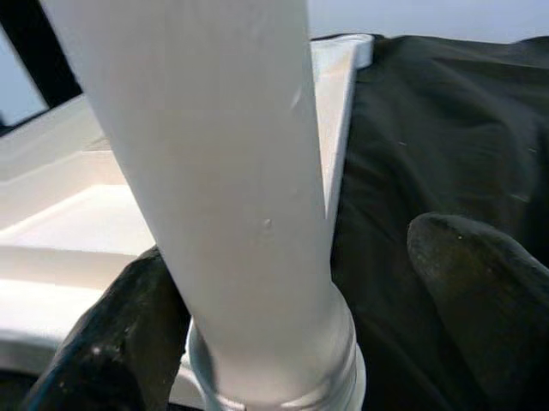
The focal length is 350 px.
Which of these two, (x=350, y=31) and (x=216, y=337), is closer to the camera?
(x=216, y=337)

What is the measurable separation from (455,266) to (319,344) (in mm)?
35

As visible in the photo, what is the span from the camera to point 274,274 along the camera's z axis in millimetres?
62

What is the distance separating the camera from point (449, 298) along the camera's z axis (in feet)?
0.267

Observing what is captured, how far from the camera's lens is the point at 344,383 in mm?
81

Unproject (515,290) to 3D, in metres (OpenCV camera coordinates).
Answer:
(0.044, 0.016, 0.063)

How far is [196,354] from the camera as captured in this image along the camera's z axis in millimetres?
81

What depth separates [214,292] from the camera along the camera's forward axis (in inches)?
2.52

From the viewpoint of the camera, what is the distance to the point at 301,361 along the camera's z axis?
73 mm

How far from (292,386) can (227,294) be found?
0.094ft

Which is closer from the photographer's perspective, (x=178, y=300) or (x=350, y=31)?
(x=178, y=300)

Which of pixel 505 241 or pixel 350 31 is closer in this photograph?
pixel 505 241

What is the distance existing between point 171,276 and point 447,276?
0.205 ft

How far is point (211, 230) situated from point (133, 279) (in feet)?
0.077

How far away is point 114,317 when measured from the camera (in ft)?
0.203

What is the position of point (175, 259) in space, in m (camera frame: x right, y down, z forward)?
(-0.018, 0.010, 0.064)

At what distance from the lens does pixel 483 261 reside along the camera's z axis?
0.228 ft

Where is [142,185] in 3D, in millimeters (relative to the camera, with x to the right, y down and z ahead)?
(-22, -3, 59)

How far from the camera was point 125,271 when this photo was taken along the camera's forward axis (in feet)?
0.237

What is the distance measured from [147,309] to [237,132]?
0.038m

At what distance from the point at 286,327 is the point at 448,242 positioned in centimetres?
4.3
